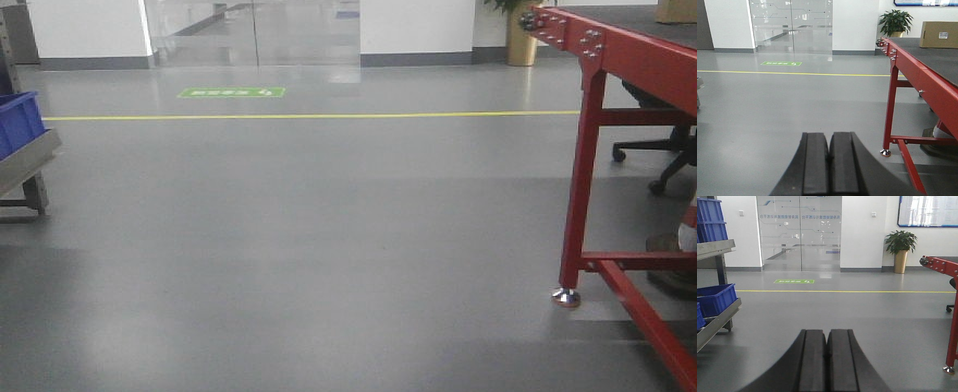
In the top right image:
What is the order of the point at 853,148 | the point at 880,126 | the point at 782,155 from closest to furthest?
the point at 853,148 < the point at 782,155 < the point at 880,126

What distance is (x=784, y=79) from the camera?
298.8 cm

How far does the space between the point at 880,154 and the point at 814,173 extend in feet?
4.930

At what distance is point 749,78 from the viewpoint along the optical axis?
305.5 cm

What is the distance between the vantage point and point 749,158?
57.20 inches

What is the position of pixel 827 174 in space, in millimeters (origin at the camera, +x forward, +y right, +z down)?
(91, 1, 37)

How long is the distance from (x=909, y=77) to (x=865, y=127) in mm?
927

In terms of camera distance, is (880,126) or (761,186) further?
(880,126)

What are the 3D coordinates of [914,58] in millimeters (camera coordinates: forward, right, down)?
(1025, 437, -163)

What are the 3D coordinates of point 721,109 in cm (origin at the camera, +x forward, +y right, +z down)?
(213.8, -109.1, 18.7)

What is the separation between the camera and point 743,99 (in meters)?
2.384

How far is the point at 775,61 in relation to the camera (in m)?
3.947

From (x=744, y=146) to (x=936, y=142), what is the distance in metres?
1.374

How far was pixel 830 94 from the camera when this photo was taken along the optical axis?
2.486m

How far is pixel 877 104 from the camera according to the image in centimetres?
222.2

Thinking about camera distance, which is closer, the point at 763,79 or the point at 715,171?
the point at 715,171

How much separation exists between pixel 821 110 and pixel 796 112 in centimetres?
25.8

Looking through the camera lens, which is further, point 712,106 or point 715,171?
point 712,106

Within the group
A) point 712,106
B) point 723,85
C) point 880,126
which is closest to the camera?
point 880,126

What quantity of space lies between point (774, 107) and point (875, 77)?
63.68 inches

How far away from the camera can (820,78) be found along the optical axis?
3.059m

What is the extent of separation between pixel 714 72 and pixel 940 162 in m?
3.354

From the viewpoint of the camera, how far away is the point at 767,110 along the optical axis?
6.928 feet
